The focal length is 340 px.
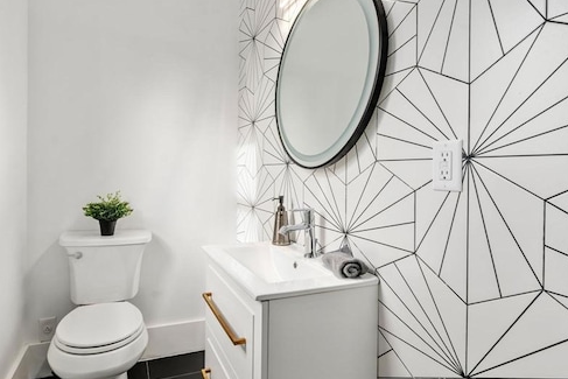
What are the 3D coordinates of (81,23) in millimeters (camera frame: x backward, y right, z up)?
(-1847, -1190, 970)

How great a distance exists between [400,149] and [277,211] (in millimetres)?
714

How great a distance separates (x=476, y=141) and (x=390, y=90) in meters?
0.33

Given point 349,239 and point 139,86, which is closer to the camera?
point 349,239

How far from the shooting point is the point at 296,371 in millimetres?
994

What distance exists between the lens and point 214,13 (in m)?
2.17

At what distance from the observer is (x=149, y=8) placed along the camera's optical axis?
6.59 ft

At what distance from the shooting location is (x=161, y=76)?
206cm

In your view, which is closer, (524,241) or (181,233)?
(524,241)

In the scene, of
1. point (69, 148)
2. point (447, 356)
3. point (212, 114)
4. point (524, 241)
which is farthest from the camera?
point (212, 114)

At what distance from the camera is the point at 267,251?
1.55 m

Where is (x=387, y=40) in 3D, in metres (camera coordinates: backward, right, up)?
(-1.05, 0.31, 0.46)

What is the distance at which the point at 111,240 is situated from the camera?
179 cm

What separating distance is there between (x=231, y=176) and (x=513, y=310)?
1.76 meters

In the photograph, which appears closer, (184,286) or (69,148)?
(69,148)

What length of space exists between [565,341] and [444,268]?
0.26 metres

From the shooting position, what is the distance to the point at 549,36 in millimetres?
674

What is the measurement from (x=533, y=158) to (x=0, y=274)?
6.37 feet

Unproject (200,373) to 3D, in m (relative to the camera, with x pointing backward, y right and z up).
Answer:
(-1.98, -0.49, -1.05)

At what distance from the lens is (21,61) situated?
166 centimetres

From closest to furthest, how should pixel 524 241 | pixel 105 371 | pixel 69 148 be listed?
1. pixel 524 241
2. pixel 105 371
3. pixel 69 148

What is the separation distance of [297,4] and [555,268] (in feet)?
4.50

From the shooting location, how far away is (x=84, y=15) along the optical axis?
185 centimetres
